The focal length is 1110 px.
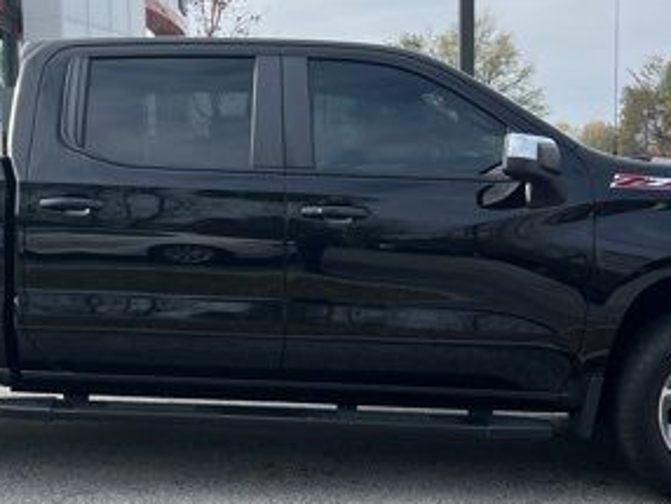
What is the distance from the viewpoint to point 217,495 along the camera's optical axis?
15.9 ft

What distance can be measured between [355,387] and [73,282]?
1301mm

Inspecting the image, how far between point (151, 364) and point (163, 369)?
0.06 meters

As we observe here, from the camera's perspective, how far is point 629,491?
5.14m

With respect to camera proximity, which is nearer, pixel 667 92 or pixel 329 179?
pixel 329 179

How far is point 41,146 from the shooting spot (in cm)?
475

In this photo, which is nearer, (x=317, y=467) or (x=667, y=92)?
(x=317, y=467)

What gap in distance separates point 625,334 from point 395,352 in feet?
3.24

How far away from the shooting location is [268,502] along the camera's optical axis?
4.75 metres

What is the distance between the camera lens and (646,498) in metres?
5.03

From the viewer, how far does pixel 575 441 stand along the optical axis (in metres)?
6.03

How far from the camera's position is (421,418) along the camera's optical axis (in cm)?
479

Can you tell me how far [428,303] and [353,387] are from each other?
1.66ft

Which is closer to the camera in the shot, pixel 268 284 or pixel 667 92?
pixel 268 284

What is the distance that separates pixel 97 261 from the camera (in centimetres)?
466

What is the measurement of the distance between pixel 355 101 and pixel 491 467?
1.90m

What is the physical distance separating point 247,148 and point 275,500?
152cm

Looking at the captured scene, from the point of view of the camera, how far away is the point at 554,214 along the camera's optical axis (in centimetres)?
476

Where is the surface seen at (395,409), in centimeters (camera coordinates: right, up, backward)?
(26, -70, -499)

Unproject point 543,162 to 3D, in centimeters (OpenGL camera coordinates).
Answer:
(83, 36, -465)

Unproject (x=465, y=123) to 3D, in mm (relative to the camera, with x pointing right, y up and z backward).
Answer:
(549, 552, -4860)
